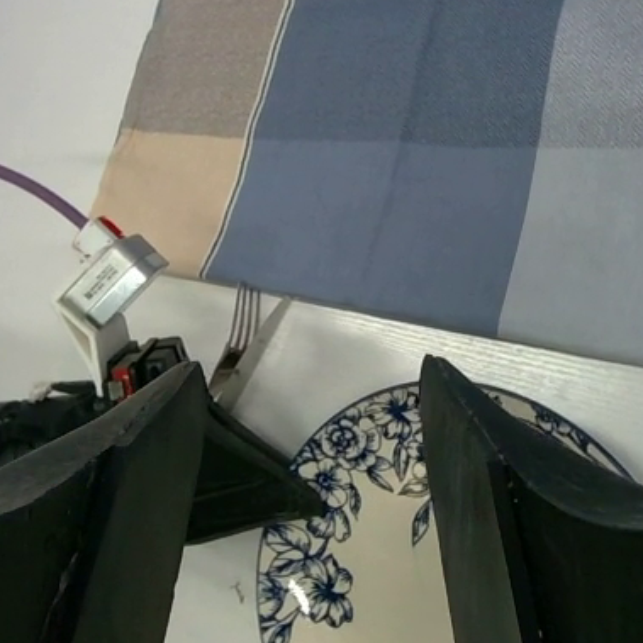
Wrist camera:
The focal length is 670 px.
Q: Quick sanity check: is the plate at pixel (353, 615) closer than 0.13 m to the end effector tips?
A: No
